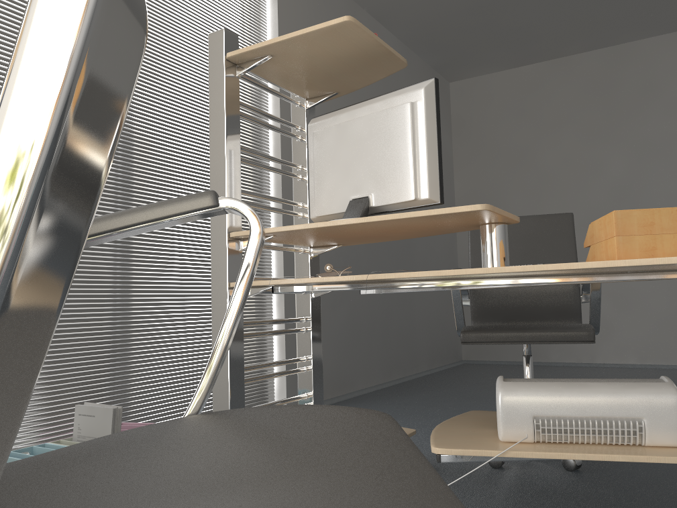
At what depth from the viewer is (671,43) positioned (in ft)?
17.5

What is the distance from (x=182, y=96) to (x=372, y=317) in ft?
7.27

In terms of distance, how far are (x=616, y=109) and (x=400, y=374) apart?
3.21 metres

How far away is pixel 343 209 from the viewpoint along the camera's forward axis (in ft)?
6.27

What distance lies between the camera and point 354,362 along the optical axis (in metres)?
4.25

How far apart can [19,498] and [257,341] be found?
10.1 feet

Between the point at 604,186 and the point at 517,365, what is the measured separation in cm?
188

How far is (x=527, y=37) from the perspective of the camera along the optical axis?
537 centimetres

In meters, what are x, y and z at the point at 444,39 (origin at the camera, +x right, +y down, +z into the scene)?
(0.95, -1.93, 5.36)

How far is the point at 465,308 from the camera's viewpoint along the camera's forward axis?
6188mm

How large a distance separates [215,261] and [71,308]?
90 cm

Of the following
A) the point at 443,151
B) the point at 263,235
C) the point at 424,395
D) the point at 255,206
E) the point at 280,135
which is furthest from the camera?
the point at 443,151

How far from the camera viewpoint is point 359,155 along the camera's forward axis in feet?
6.14

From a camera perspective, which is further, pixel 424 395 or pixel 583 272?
pixel 424 395

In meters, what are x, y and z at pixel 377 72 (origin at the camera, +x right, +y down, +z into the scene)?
(0.14, -0.64, 2.09)

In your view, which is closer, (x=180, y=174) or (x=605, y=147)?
(x=180, y=174)

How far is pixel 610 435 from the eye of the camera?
1464 mm

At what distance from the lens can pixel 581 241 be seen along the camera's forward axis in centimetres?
564

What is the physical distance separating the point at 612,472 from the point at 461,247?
4.15 metres

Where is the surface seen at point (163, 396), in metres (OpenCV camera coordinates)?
(-0.83, 0.67, 2.82)

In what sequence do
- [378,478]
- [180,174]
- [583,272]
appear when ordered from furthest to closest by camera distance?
[180,174] > [583,272] > [378,478]

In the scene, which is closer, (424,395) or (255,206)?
(255,206)

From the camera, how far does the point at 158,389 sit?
279 cm
